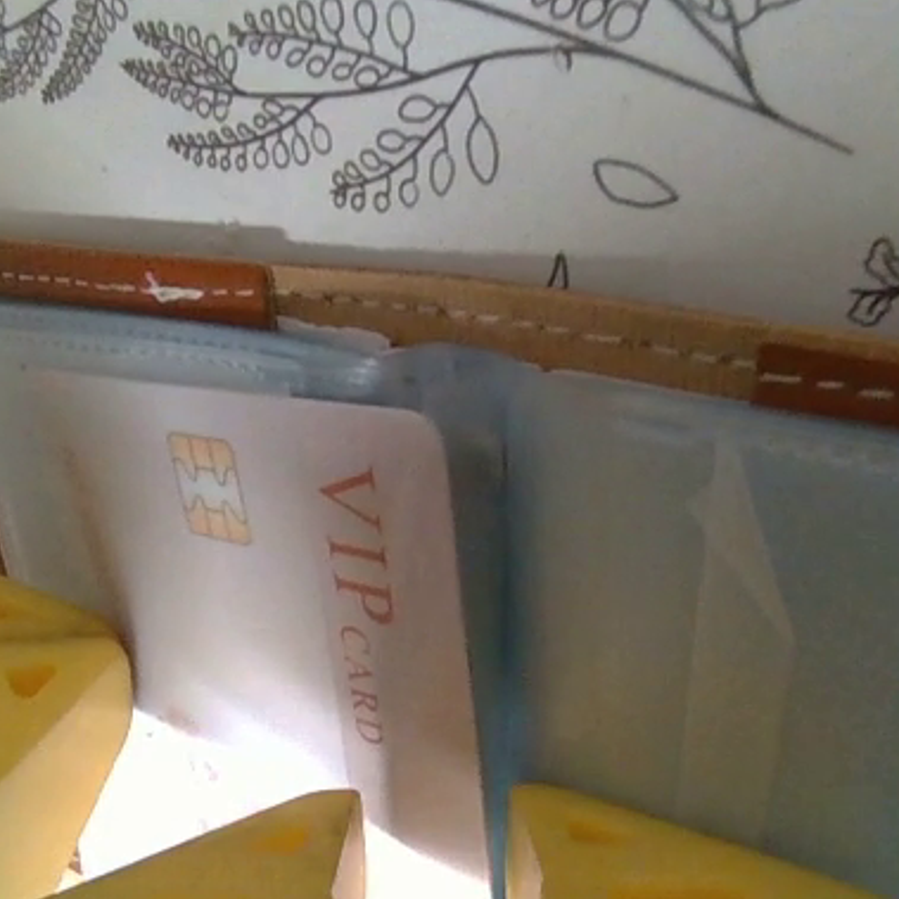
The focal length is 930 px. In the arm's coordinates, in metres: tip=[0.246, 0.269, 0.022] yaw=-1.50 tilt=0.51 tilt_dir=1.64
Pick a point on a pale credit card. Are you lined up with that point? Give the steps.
Pale credit card: at (266, 534)
Going straight down, the gripper lands at: (440, 823)
Error right in the picture: about -0.018 m
Error up in the picture: about 0.029 m
Picture right, in the arm's axes = (cos(yaw), sin(yaw)) = (cos(-1.50), sin(-1.50)) = (0.071, -0.997)
Picture up, in the arm's axes = (-sin(yaw), cos(yaw)) = (0.997, 0.071)
Move = error right * picture right + error up * picture up = -0.018 * (0.071, -0.997) + 0.029 * (0.997, 0.071) = (0.028, 0.020) m
Goal = tip + move = (0.246, 0.269) + (0.028, 0.020) = (0.274, 0.289) m
Distance to move = sqrt(0.028^2 + 0.020^2) = 0.034 m
Lined up (within 0.02 m)? 0.034 >= 0.02, so no
